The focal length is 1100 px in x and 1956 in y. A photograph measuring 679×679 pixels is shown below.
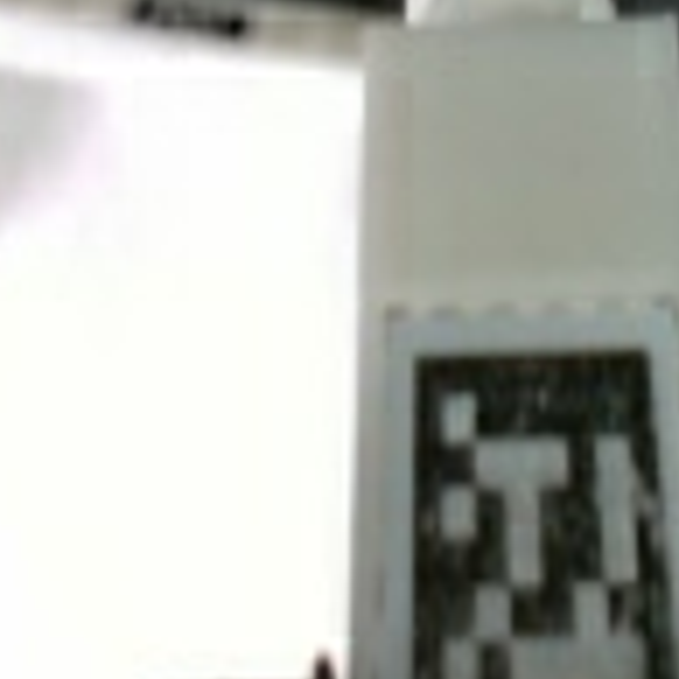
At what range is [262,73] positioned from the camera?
20.7cm

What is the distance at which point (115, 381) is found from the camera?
0.244 metres

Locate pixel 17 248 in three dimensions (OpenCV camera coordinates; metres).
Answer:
(-0.066, -0.011, 0.240)

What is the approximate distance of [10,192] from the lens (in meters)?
0.239

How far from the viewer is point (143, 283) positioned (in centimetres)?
24.0

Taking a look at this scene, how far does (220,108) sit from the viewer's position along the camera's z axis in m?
0.233

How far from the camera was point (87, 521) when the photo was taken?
24.8cm

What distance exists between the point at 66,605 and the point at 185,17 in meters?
0.081

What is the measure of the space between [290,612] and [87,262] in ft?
0.199

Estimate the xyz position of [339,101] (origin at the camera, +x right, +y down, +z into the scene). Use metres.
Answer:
(0.000, -0.025, 0.209)

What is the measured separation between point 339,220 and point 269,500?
1.50 inches

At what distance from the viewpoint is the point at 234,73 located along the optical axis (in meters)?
0.207

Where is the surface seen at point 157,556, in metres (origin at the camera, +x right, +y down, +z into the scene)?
(-0.039, 0.026, 0.249)

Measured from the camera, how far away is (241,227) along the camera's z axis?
0.237 metres

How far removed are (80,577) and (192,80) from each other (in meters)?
0.076

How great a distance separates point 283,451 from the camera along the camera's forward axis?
24.4 cm
